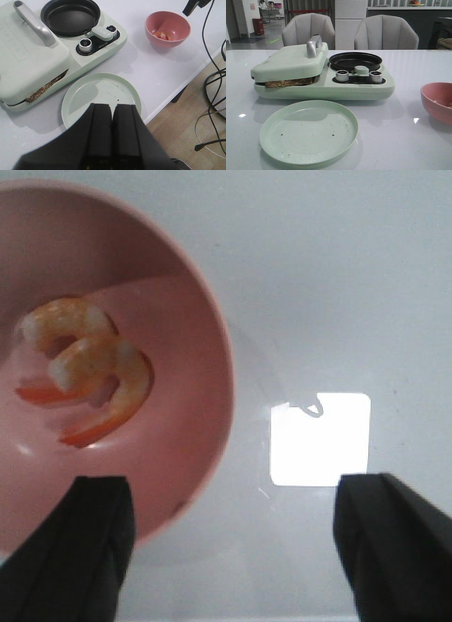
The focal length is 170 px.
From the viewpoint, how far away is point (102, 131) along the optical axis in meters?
0.086

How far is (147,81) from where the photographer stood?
471 millimetres

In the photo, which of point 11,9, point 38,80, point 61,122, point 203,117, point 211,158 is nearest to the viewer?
point 38,80

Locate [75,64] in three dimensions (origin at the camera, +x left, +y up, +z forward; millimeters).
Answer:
(91, 29, 418)

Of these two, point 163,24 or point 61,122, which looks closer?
point 61,122

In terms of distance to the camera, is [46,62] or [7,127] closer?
[46,62]

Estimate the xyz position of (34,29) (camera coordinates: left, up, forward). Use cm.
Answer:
(15.9, 9.6, 35.2)

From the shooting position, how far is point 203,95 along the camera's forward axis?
139.0 cm

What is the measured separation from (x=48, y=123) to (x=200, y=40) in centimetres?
51.7

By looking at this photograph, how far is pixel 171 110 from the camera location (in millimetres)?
1305

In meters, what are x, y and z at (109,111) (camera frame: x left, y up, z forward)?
(0.002, -0.021, 0.107)

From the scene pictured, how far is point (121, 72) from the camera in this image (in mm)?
486

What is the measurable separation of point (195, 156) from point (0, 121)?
1.156 m

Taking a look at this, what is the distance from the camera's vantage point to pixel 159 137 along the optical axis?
1182mm

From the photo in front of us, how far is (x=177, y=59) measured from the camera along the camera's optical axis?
0.522 metres

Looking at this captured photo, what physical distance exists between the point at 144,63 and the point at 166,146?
2.795 ft

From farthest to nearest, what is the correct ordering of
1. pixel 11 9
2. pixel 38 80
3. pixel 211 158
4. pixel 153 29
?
1. pixel 211 158
2. pixel 153 29
3. pixel 11 9
4. pixel 38 80

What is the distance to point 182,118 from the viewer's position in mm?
1275

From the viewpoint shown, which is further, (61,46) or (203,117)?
(203,117)

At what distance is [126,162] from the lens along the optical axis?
0.069 m

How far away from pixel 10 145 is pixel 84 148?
1.240 ft

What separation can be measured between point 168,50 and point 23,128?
0.446 m

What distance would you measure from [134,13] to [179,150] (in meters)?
0.945
